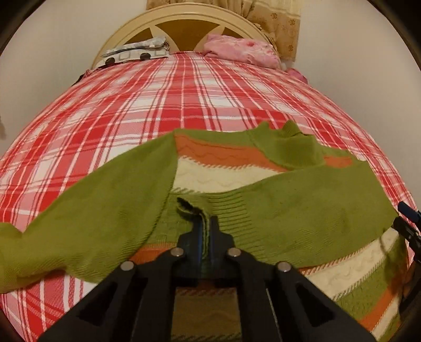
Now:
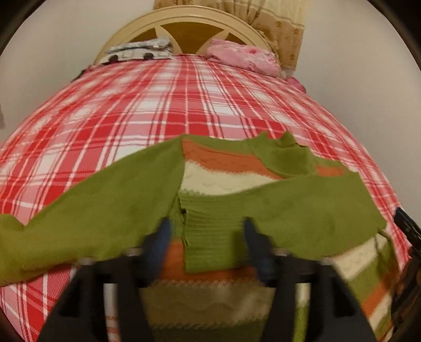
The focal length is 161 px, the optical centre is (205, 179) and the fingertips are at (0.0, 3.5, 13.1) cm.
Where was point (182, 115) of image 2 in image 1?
[178, 110]
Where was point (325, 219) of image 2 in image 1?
[336, 213]
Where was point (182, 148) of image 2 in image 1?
[175, 144]
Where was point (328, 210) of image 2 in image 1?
[339, 203]
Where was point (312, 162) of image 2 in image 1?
[319, 152]
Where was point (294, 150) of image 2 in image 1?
[298, 139]
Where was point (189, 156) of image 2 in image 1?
[182, 152]
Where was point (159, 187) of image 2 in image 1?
[149, 187]
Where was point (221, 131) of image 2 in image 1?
[219, 124]
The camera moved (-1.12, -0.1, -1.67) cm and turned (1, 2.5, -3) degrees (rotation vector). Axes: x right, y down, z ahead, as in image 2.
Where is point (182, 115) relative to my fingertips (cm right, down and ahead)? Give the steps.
Same point in image 1: (178, 110)
Lens distortion: small
With the camera's turn undone = (178, 110) rotated by (-1, -2.5, 3) degrees = (175, 111)
Parallax in x = 175 - 182 = -7 px, too small to triangulate
Depth by eye ~ 28.2 cm
Right of the camera ~ -4.3 cm
Down from the camera ~ -11.9 cm
Offset = (right, down, depth) - fingertips = (-4.3, -11.9, 28.2) - (0.0, 3.5, 13.1) = (-4.3, -15.4, 15.1) cm
If I closed now, would that point be between the fingertips? no
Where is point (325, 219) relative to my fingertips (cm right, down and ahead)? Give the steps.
Same point in image 1: (336, 213)
Lens distortion: too large to triangulate
Depth by eye ~ 14.1 cm
Right of the camera ~ 13.6 cm
Down from the camera ~ 4.5 cm
Offset = (right, down, depth) - fingertips = (13.6, 4.5, 14.1) - (0.0, 3.5, 13.1) = (13.6, 1.0, 1.0) cm
If I closed now, would that point be between the fingertips? no
